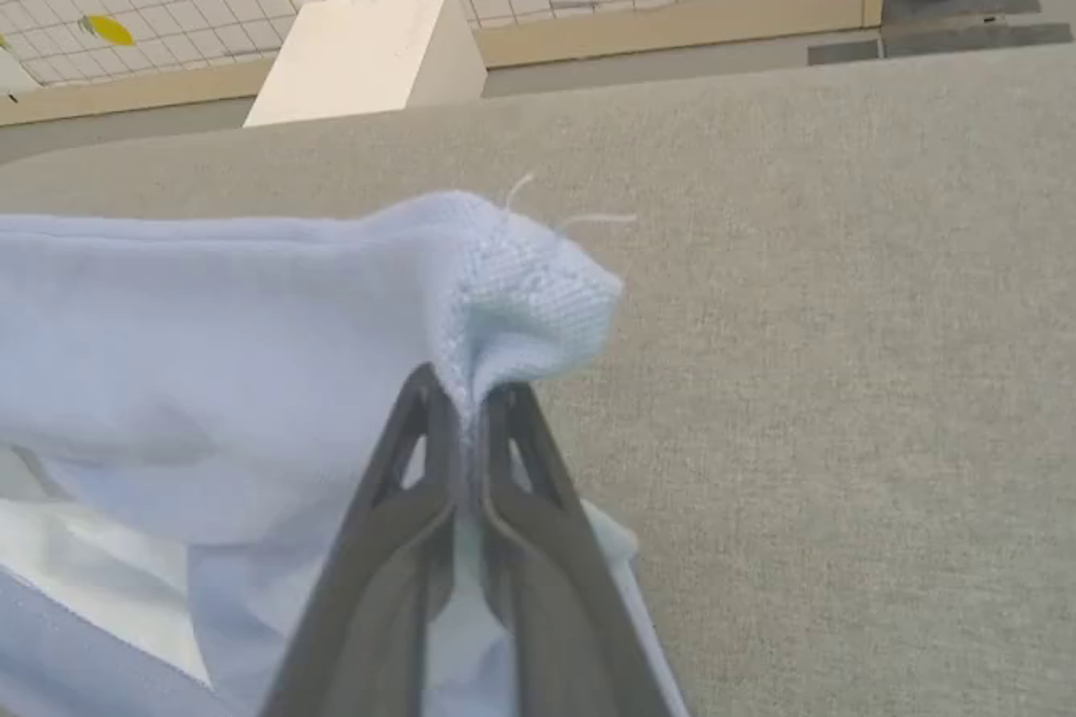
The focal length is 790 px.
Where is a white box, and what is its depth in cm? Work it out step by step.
Location: (377, 52)
Opposite edges: (273, 65), (475, 39)
Span in the image = sqrt((475 - 273)**2 + (65 - 39)**2) = 204 px
Physical span ~ 23.8 cm
Distance = focal length * physical span / span in the image = 790 * 23.8 / 204 = 92.2 cm
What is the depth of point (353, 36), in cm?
90.8
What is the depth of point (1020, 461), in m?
0.262
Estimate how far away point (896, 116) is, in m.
0.357
